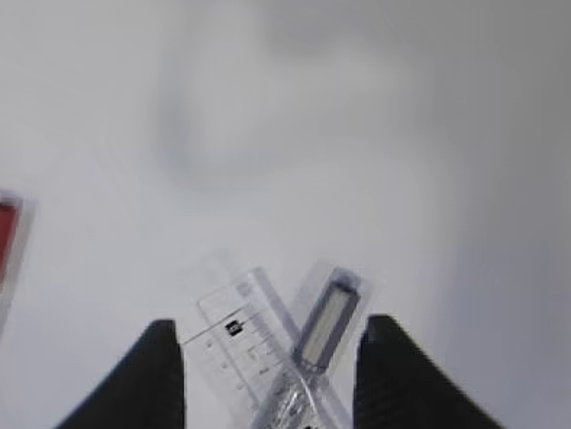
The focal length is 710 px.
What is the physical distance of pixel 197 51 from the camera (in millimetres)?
251

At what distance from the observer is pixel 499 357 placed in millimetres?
268

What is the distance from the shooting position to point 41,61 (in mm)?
255

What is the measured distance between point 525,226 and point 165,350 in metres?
0.186

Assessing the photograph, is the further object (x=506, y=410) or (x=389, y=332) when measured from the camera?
(x=506, y=410)

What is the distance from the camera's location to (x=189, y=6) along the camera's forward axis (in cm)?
24.9

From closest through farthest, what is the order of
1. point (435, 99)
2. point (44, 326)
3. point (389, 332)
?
point (389, 332) → point (435, 99) → point (44, 326)

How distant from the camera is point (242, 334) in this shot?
27.1 cm

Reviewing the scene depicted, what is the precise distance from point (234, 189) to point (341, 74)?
5.7cm

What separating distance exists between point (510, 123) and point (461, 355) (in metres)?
0.087

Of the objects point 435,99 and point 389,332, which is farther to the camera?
point 435,99

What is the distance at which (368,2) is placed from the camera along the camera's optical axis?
24.5cm

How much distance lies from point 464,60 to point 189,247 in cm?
12.0

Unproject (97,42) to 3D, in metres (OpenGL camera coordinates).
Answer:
(-0.067, 0.062, -0.253)

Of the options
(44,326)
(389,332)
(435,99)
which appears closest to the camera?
(389,332)

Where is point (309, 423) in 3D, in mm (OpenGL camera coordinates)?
(9, -78, -269)

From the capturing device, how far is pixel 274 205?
0.855 feet

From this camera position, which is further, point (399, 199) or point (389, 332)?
point (399, 199)

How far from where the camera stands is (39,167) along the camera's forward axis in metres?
0.262

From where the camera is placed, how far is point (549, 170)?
0.253 meters

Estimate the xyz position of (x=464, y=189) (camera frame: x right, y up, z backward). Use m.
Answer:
(0.064, 0.009, -0.256)

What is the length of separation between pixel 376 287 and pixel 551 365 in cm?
7.0

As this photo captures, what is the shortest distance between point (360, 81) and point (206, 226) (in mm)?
77
